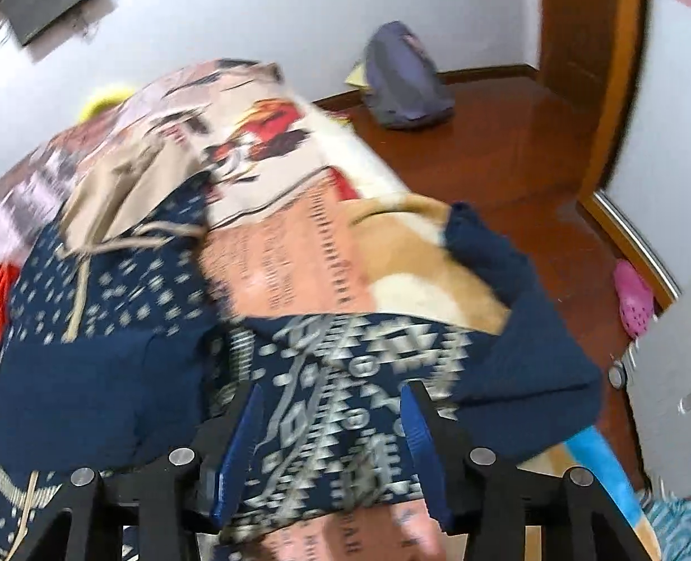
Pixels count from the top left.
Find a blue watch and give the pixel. No blue watch visible.
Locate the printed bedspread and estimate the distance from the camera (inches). (293,270), 10.6 inches
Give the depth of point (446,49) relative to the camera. About 54.2 inches.
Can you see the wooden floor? Yes.
